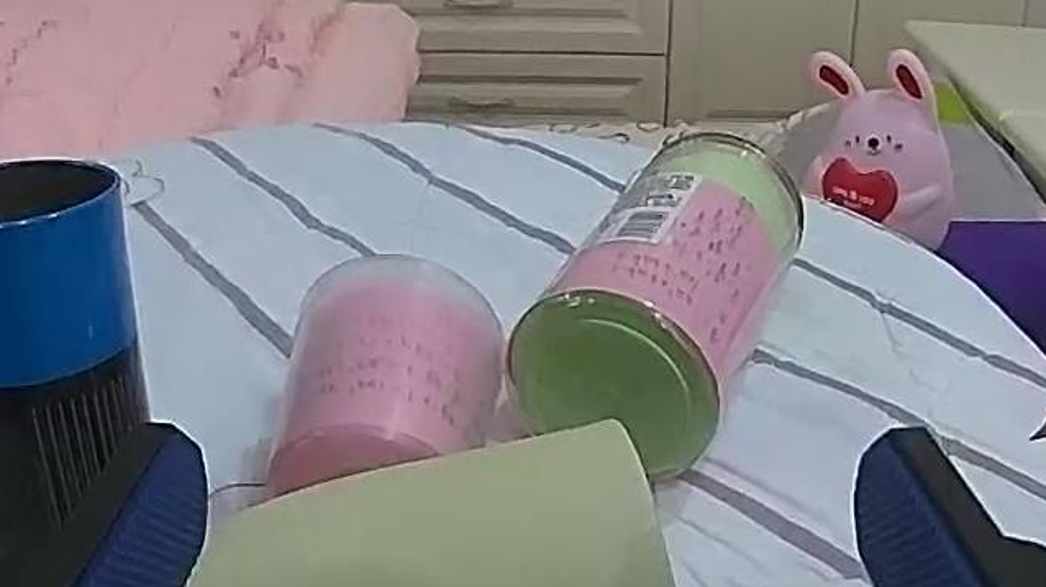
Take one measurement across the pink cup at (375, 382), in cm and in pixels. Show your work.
True size: about 5.7 cm
Edge pixels: (290, 366), (494, 406)
Size in pixels = sqrt((494 - 290)^2 + (406 - 366)^2) = 208 px
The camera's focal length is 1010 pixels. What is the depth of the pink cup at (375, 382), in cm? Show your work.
Depth = focal length * true size / size in pixels = 1010 * 5.7 / 208 = 27.7 cm
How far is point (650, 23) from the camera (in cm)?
206.6
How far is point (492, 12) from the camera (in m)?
2.07
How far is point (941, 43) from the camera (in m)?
1.57
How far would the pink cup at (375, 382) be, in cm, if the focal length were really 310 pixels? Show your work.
Depth = focal length * true size / size in pixels = 310 * 5.7 / 208 = 8.5 cm
